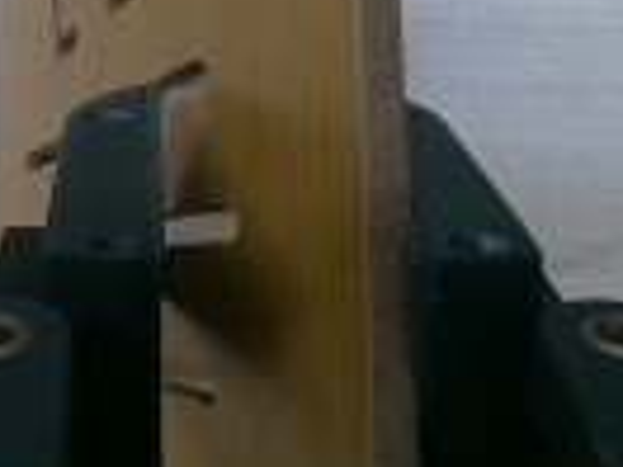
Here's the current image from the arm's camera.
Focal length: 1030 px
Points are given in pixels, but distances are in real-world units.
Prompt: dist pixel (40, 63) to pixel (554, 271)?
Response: ~0.100 metres

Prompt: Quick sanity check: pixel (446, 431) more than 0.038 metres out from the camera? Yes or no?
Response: yes

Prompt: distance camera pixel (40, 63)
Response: ~0.175 metres

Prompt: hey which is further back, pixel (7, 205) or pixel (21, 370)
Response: pixel (7, 205)

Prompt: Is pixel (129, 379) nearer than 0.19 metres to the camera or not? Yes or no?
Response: yes

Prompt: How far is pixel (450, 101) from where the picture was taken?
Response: ~0.197 metres

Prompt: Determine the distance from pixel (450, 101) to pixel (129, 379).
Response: ~0.129 metres

